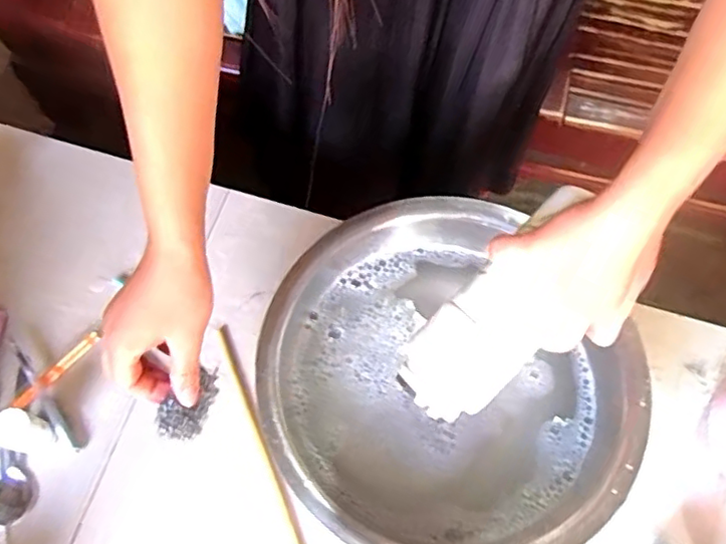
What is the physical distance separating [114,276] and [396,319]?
31.0cm

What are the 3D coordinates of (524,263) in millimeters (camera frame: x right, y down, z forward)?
(114, -6, 443)

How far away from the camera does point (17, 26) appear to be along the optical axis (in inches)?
39.60

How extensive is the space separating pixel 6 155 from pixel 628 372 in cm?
70.8

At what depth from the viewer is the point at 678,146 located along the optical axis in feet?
1.220

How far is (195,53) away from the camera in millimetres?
390

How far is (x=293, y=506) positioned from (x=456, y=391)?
223 mm

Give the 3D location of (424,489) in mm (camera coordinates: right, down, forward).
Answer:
(52, 185, 529)

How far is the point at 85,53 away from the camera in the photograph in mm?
1044

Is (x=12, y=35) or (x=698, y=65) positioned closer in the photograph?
(x=698, y=65)

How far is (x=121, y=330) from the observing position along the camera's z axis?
1.400 feet

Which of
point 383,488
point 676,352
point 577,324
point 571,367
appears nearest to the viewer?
point 577,324

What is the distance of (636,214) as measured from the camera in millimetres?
388

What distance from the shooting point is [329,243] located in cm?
57.1

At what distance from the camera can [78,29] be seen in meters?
1.025

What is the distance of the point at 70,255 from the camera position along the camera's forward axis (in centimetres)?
67.4

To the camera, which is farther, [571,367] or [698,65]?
[571,367]

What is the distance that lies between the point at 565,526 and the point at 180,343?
0.324 m

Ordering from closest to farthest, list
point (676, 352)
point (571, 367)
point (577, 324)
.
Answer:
point (577, 324), point (571, 367), point (676, 352)

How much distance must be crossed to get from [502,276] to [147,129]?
0.266m

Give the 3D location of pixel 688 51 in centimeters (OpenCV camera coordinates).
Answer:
(18.9, -12.9, 37.0)

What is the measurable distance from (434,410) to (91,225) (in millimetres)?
447
